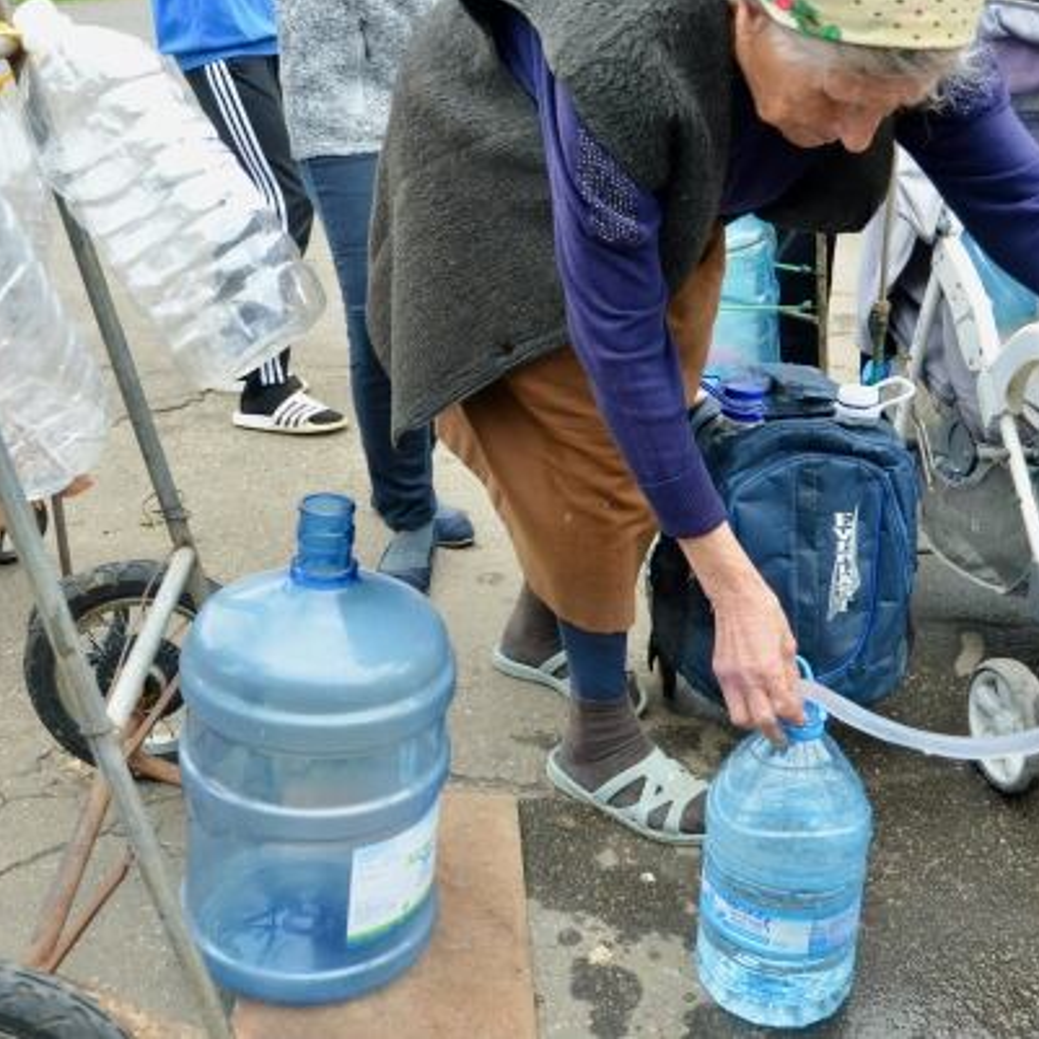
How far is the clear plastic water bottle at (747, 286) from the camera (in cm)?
361.9
